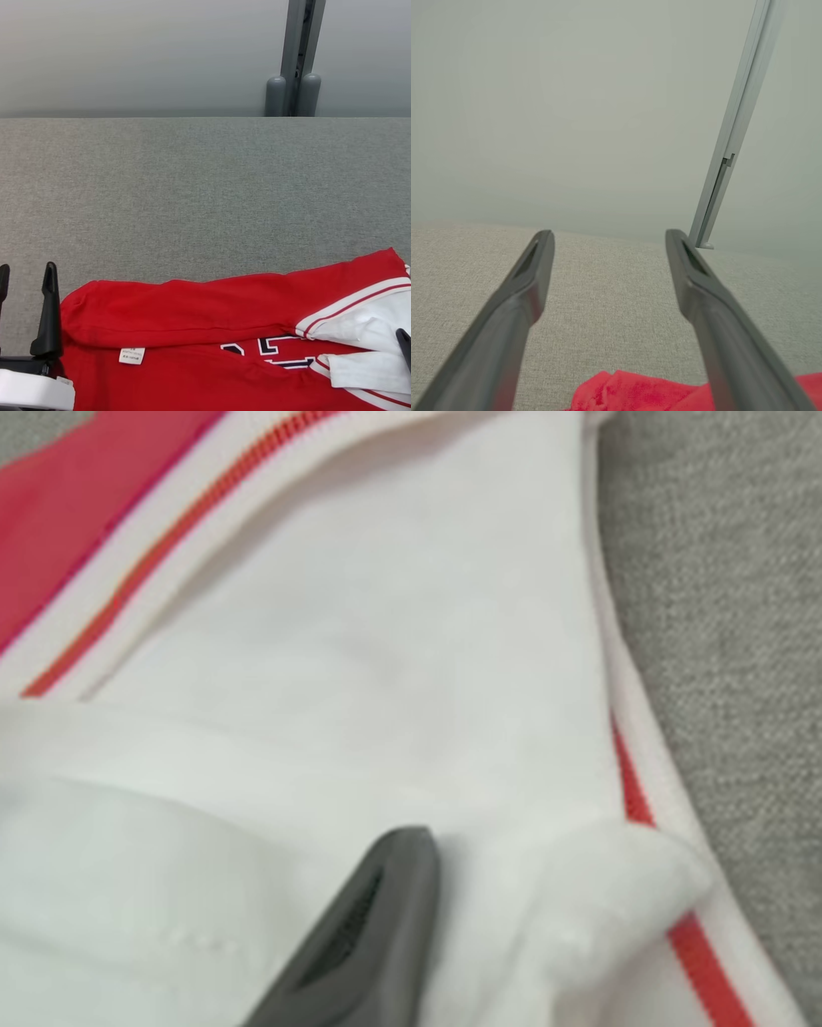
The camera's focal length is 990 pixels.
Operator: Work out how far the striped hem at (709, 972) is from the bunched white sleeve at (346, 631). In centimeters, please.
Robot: That's roughly 6 centimetres.
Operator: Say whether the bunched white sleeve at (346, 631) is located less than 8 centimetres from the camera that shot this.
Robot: No
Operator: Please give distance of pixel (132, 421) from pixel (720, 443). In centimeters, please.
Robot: Looks like 8 centimetres.
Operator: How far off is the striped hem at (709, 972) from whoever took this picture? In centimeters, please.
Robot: That's 9 centimetres.
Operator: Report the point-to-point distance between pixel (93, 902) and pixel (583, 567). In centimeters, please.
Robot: The distance is about 6 centimetres.
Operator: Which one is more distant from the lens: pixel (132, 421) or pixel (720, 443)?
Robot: Pixel (132, 421), by depth.
